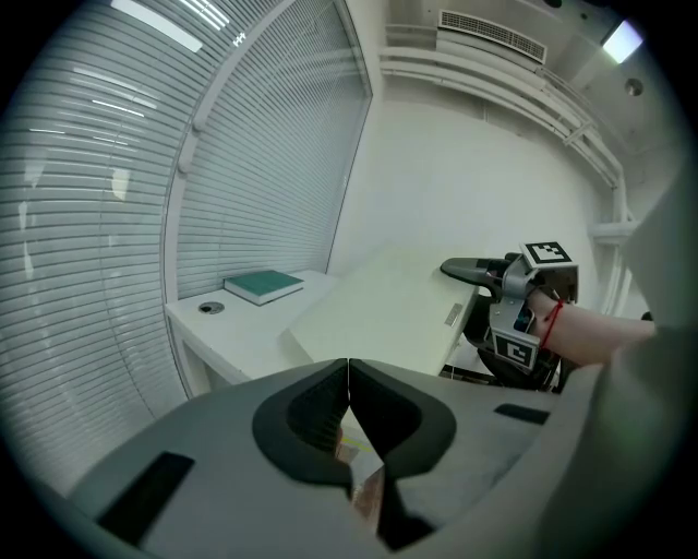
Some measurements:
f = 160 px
Is point (x=435, y=247) less than 3 m from the camera?

Yes.

Can you see the board?

Yes.

What's the camera depth reading for point (x=274, y=217)? Report lengths in m. Reply in plain English.

Close to 0.633 m.

